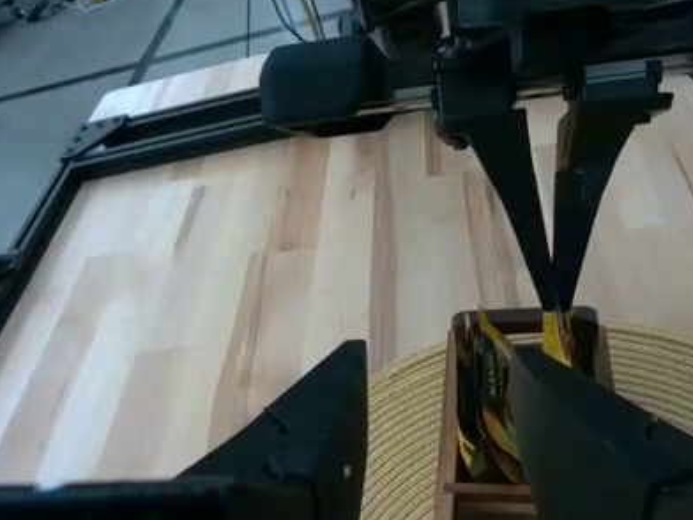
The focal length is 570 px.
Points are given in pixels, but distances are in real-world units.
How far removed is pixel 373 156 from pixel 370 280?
0.138 meters

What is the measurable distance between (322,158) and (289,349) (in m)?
0.199

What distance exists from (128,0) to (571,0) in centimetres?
402.5

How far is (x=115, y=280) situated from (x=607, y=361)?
38.7cm

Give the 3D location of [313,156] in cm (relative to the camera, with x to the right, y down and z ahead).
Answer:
(-2.8, -9.3, 52.0)

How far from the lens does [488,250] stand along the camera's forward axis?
38.8cm

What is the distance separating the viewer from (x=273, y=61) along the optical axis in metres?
0.199

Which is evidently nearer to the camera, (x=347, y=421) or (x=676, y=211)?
(x=347, y=421)

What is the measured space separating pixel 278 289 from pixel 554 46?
0.940ft

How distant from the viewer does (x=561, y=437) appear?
0.080 metres

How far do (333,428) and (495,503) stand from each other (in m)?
0.203

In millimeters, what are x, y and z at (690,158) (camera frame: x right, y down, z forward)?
(244, -72, 387)

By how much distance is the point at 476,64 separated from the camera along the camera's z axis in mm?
183

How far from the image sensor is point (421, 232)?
0.418 meters

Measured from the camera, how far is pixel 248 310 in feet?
1.376

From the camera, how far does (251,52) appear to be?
8.809 feet

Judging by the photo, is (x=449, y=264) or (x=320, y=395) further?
(x=449, y=264)

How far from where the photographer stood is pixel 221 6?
3158 mm

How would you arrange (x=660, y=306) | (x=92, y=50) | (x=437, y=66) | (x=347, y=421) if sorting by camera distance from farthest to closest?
(x=92, y=50) > (x=660, y=306) > (x=437, y=66) > (x=347, y=421)

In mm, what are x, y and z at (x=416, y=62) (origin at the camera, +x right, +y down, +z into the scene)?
(25, -70, 203)

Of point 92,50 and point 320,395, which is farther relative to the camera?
point 92,50

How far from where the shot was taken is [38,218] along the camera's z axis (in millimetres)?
556

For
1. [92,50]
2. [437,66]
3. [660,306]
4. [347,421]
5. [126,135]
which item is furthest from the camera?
[92,50]
